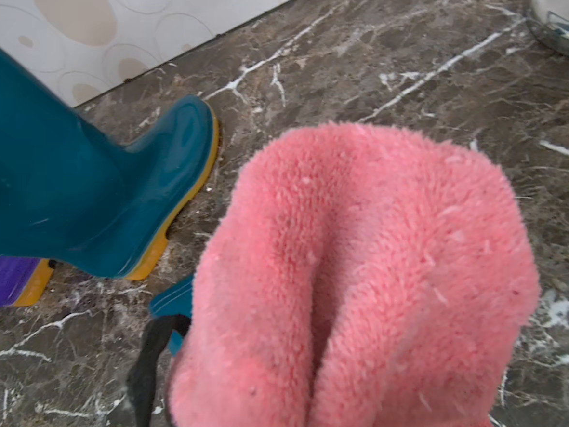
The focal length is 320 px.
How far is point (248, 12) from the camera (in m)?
0.503
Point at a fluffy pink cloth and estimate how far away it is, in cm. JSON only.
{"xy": [365, 285], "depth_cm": 8.1}
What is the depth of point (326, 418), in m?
0.073
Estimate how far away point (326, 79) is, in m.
0.399
